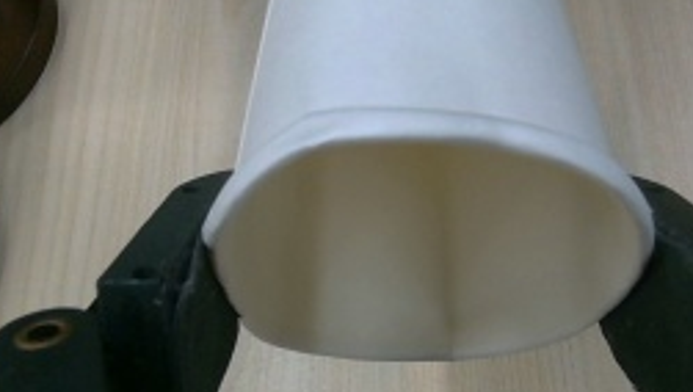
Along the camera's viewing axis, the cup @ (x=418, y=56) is 6cm out.
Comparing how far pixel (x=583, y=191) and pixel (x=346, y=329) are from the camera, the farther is pixel (x=346, y=329).
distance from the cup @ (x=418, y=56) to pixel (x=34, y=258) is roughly 20cm
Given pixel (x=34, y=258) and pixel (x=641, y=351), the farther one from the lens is pixel (x=34, y=258).
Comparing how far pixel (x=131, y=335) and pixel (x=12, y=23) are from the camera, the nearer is pixel (x=131, y=335).
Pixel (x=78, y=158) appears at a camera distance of 23cm.
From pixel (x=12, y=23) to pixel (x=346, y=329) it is 23cm.
